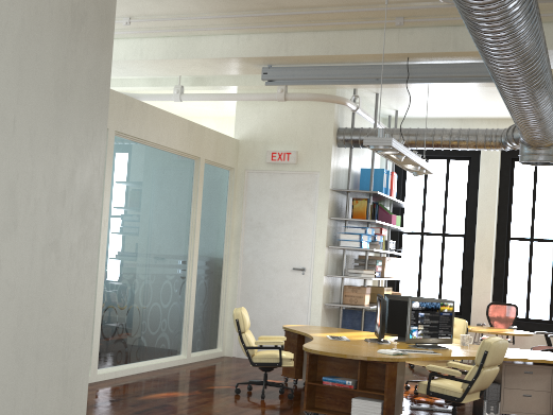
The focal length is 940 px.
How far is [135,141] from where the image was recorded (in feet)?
39.1

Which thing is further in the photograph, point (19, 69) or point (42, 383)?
point (42, 383)

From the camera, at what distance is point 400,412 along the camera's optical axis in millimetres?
10265

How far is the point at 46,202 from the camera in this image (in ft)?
22.8

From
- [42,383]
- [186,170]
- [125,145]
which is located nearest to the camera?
[42,383]

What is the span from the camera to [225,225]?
49.8 ft

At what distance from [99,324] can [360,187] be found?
6.55m

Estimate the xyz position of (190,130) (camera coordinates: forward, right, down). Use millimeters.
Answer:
(13445, -1235, -1108)

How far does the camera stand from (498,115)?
57.2 feet

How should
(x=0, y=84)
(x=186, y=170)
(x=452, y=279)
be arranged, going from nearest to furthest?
(x=0, y=84)
(x=186, y=170)
(x=452, y=279)

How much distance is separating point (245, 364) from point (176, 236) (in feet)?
7.79

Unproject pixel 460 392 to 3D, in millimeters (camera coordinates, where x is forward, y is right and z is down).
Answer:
(9488, 1746, 1791)

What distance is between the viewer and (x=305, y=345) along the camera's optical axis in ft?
32.9

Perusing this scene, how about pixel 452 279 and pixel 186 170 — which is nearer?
pixel 186 170

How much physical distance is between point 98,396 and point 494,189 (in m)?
10.0

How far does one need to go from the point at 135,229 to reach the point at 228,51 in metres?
2.58

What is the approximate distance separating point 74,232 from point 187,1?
13.5ft

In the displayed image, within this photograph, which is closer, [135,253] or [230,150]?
[135,253]

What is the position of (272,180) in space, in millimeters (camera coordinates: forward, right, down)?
(15221, -89, -423)

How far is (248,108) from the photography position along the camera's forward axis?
15.4 meters

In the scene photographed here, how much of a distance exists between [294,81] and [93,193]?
522 centimetres

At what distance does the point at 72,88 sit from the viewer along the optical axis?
23.8 ft

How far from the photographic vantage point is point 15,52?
6464 mm
